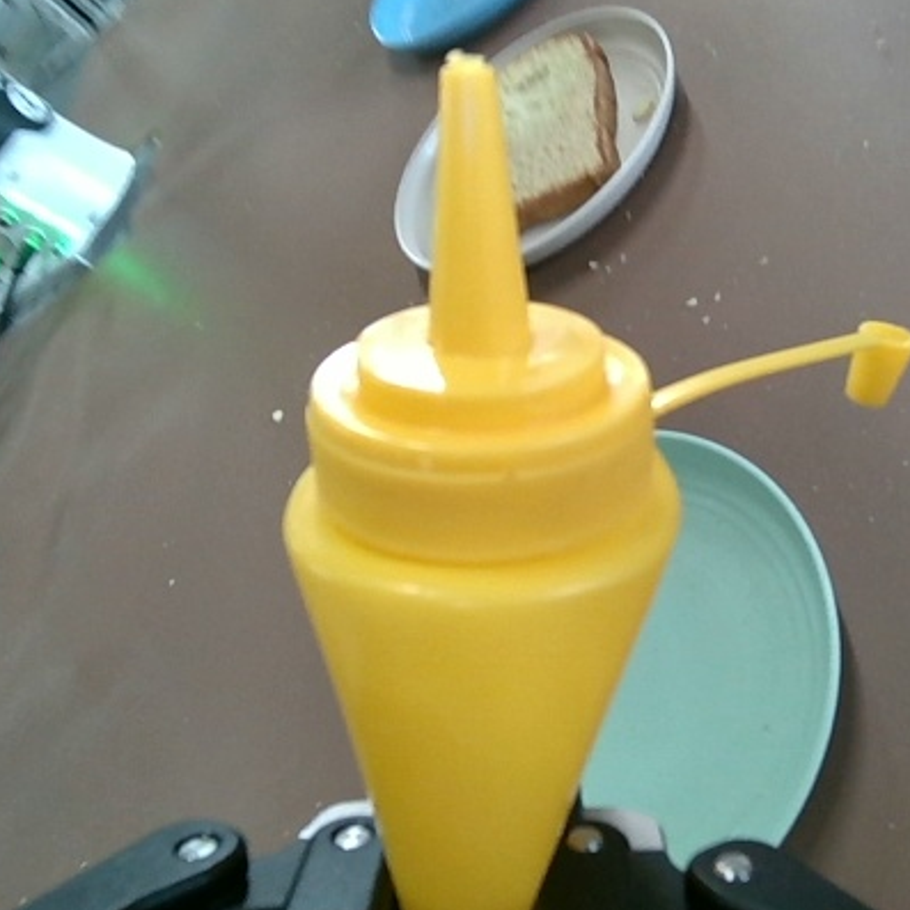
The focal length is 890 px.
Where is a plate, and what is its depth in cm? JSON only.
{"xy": [636, 42], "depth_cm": 53.0}
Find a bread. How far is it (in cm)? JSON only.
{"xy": [558, 95], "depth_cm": 53.4}
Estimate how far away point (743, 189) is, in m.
0.442
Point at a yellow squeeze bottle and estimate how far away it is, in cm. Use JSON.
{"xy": [482, 528], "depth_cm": 8.6}
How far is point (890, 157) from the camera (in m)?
0.400
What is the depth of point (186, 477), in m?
0.606
